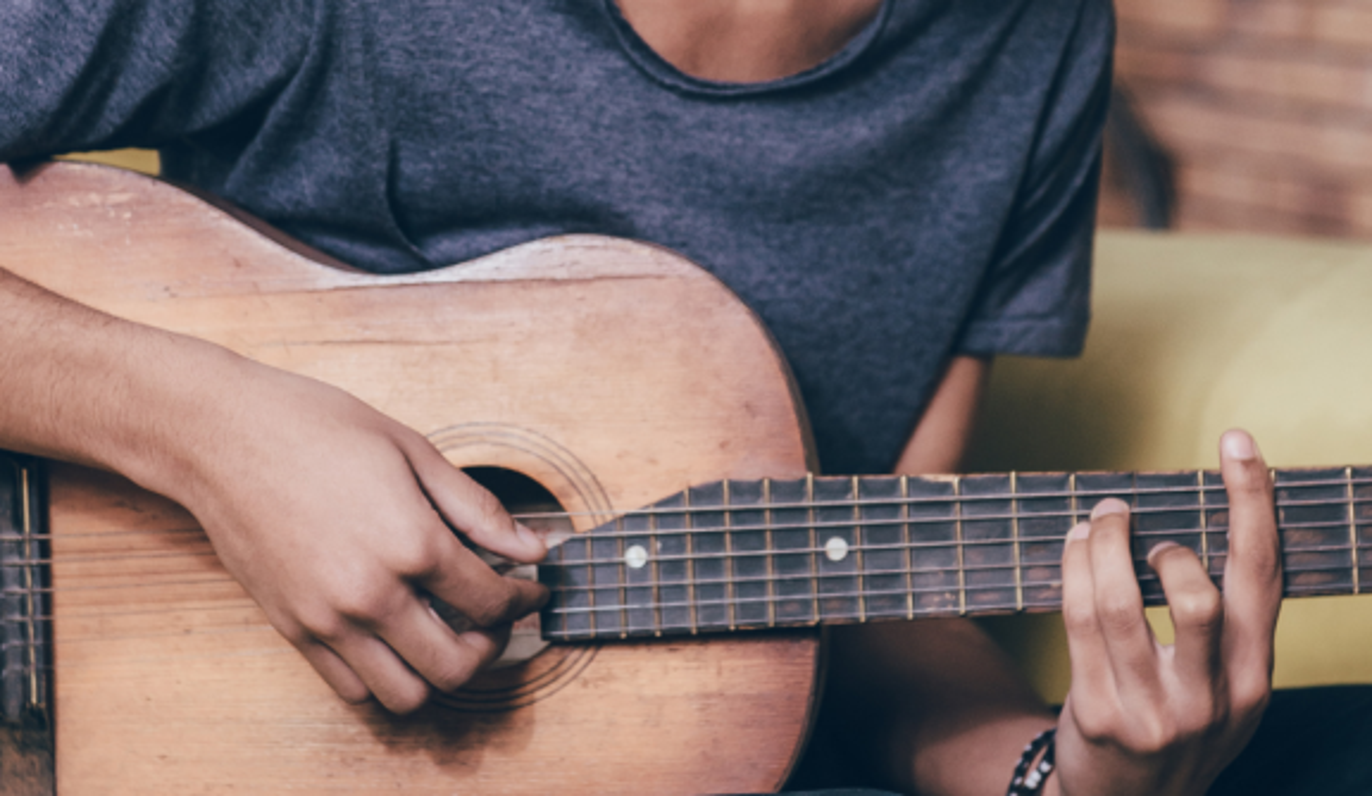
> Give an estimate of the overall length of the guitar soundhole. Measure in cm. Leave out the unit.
9
